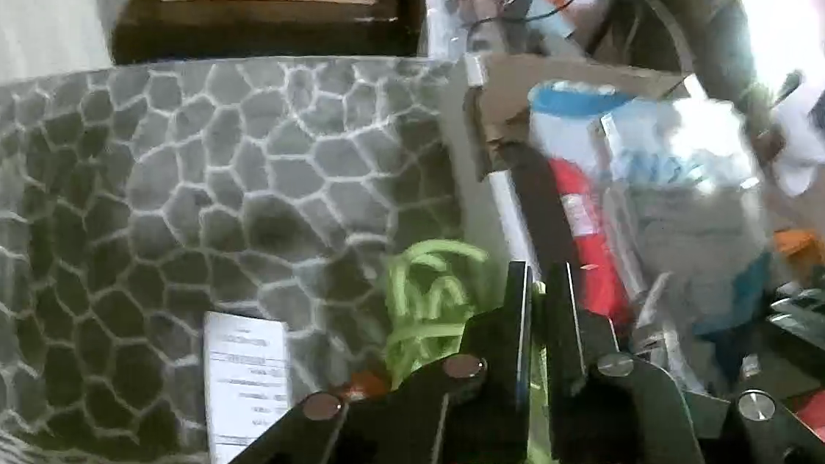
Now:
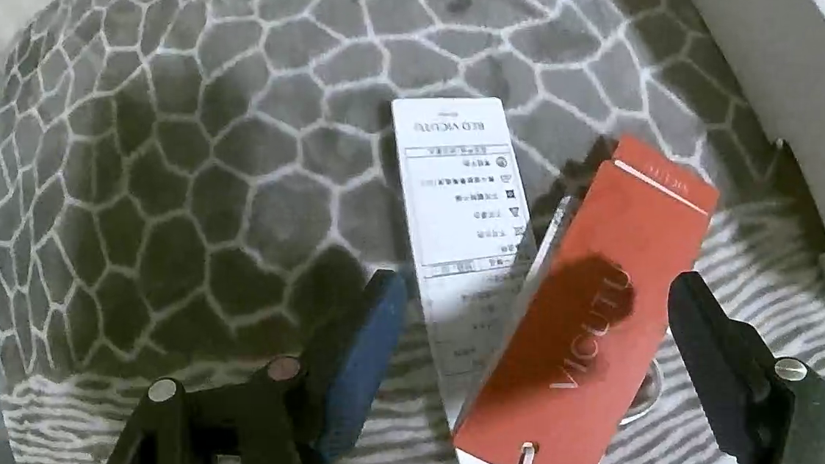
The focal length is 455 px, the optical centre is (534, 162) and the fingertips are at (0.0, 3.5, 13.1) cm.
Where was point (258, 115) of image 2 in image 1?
[122, 289]
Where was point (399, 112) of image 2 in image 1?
[208, 322]
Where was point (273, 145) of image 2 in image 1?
[130, 317]
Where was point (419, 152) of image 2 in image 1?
[219, 356]
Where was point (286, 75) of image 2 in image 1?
[142, 263]
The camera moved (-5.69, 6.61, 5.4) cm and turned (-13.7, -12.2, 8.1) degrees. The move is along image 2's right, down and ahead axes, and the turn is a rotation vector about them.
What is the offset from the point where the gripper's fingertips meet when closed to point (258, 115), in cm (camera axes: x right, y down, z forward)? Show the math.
Same point in image 1: (122, 289)
Lens distortion: too large to triangulate
Depth ≈ 14.9 cm
Right of the camera ≈ -10.5 cm
Down from the camera ≈ -1.8 cm
Offset = (right, down, depth) - fingertips = (-10.5, -1.8, 14.9) - (0.0, 3.5, 13.1) = (-10.5, -5.3, 1.8) cm
Would closing now pinch that exact spot? no
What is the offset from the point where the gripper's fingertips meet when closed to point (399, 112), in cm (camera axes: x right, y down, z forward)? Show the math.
Same point in image 1: (208, 322)
Lens distortion: too large to triangulate
Depth ≈ 15.4 cm
Right of the camera ≈ -4.8 cm
Down from the camera ≈ -1.7 cm
Offset = (right, down, depth) - fingertips = (-4.8, -1.7, 15.4) - (0.0, 3.5, 13.1) = (-4.8, -5.2, 2.3) cm
Would closing now pinch that exact spot? no
